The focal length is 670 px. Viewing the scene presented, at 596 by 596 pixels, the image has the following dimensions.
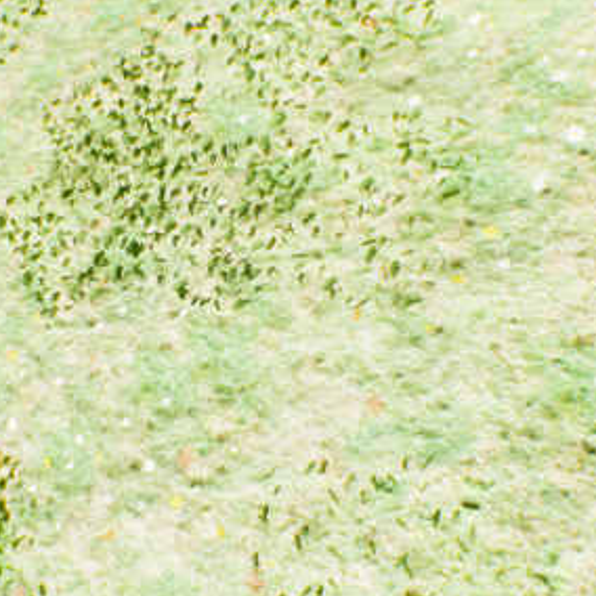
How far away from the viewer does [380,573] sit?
369 centimetres

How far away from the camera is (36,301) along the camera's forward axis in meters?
5.17

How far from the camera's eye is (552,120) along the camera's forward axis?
4544mm

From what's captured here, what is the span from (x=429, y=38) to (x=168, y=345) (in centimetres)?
291

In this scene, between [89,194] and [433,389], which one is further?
[89,194]

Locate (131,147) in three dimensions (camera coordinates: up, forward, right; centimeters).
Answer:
(129, 566, -146)

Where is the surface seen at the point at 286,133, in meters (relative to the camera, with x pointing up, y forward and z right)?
(1.24, 5.18, -0.13)

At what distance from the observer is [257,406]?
4.31 m

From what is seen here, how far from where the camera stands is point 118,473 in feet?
14.4

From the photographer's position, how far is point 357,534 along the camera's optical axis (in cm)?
381

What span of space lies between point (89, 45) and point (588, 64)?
14.4 ft

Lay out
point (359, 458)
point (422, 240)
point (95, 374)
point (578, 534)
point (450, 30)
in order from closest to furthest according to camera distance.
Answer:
point (578, 534) < point (359, 458) < point (422, 240) < point (95, 374) < point (450, 30)

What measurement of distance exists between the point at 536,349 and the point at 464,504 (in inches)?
37.3

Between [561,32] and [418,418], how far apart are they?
9.05ft

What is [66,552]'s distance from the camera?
4.25 metres

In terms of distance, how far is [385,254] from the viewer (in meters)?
4.49

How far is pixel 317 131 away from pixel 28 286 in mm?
2649

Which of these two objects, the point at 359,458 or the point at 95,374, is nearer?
the point at 359,458

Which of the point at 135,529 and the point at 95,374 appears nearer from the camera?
the point at 135,529

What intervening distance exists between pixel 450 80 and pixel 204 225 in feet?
6.50

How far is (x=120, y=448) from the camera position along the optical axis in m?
4.47

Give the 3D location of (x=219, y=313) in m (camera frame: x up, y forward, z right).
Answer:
(-0.11, 4.68, -0.58)

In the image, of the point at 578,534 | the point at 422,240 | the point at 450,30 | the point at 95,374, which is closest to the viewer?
the point at 578,534
